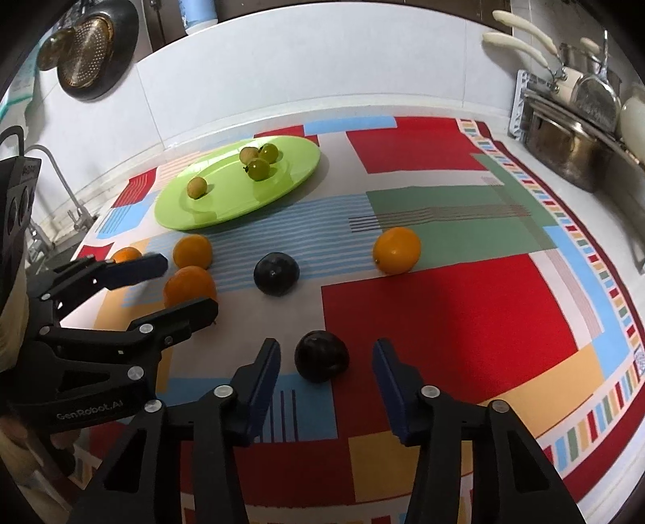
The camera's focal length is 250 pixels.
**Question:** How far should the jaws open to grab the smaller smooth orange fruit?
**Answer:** Approximately 3.3 cm

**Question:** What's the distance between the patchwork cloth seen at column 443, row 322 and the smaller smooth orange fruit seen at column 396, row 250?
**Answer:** Approximately 5.6 cm

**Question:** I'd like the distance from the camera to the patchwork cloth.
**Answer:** Approximately 14.3 cm

